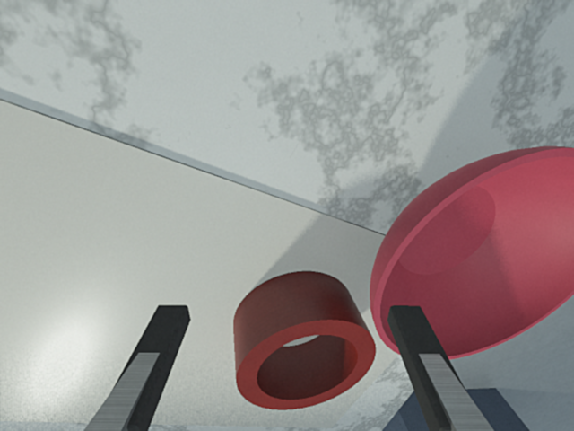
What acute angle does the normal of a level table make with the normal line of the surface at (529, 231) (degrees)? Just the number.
45
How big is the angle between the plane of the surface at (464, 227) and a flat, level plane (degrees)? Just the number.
0
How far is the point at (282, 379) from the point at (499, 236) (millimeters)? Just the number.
210
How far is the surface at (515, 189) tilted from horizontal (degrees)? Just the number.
42
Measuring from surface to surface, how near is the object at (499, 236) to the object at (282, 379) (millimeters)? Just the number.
7
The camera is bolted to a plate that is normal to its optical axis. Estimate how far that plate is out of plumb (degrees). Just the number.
57
